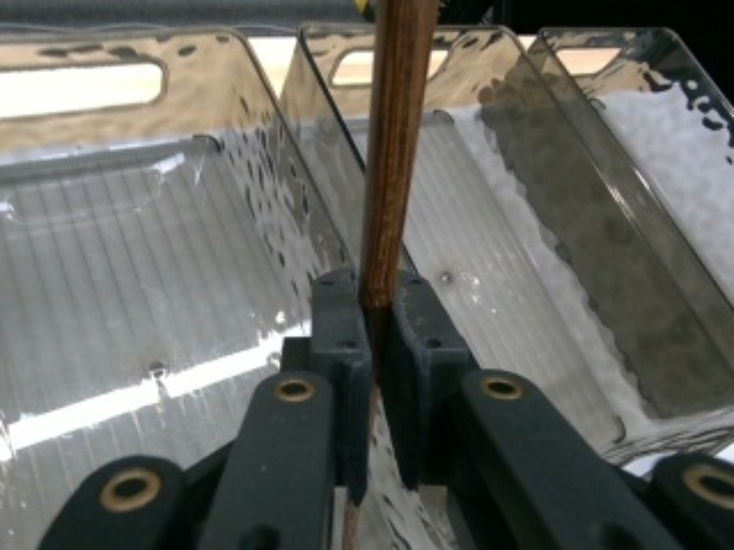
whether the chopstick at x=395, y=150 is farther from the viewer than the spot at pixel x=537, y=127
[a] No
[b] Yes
a
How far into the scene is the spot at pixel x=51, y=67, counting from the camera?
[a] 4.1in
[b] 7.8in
b
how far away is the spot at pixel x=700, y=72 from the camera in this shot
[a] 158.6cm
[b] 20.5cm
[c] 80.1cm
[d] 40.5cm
d
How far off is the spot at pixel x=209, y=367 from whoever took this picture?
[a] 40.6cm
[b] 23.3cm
b
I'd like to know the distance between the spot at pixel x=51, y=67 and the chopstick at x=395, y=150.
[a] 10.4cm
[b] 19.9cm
b
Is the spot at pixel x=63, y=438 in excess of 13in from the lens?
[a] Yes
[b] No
b
